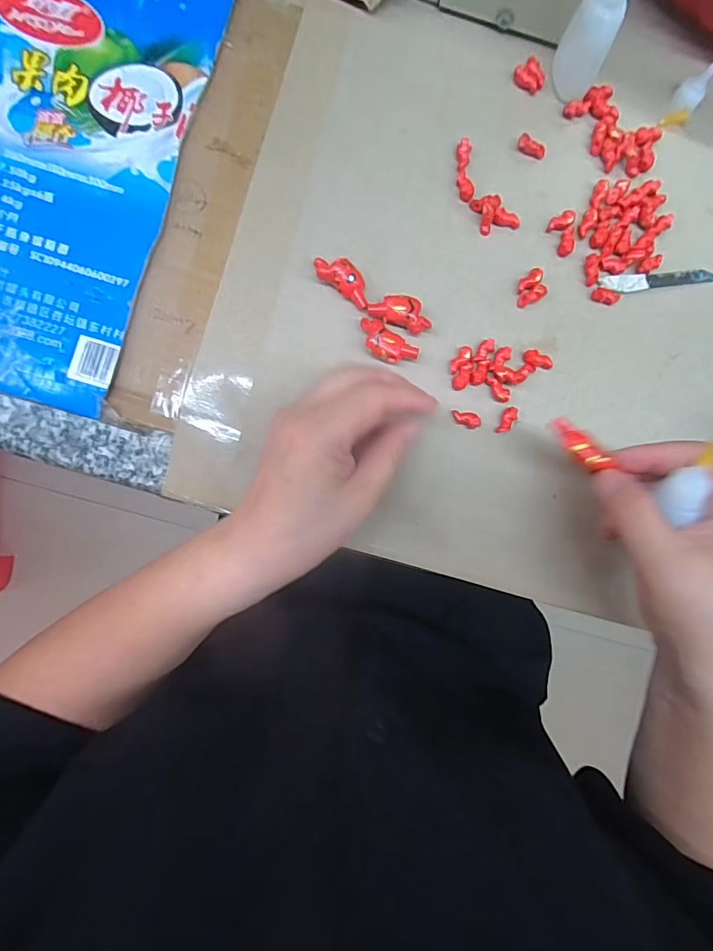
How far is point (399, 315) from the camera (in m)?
0.28
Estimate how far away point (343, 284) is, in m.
0.28
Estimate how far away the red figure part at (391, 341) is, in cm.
28.0
